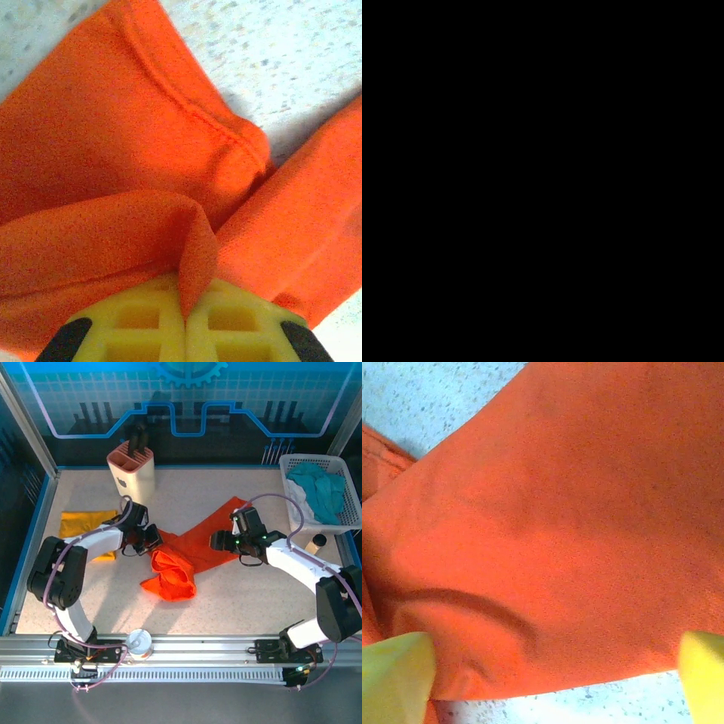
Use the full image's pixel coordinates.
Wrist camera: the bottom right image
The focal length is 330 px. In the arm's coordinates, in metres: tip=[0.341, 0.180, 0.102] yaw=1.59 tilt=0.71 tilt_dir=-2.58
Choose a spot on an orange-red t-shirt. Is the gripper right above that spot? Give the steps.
Orange-red t-shirt: pixel (617, 488)
Going straight down, the gripper lands at: (623, 611)
Error right in the picture ≈ 0.000 m
Error up in the picture ≈ 0.064 m
Picture right, in the arm's axes = (cos(yaw), sin(yaw)) = (cos(1.59), sin(1.59)) = (-0.019, 1.000)
Picture up, in the arm's axes = (-sin(yaw), cos(yaw)) = (-1.000, -0.019)
Move = error right * picture right + error up * picture up = 0.000 * (-0.019, 1.000) + 0.064 * (-1.000, -0.019) = (-0.064, -0.001) m
Goal = tip + move = (0.341, 0.180) + (-0.064, -0.001) = (0.277, 0.179) m
Distance to move = sqrt((-0.064)^2 + (-0.001)^2) = 0.064 m
Lined up (within 0.02 m)? 0.064 >= 0.02, so no
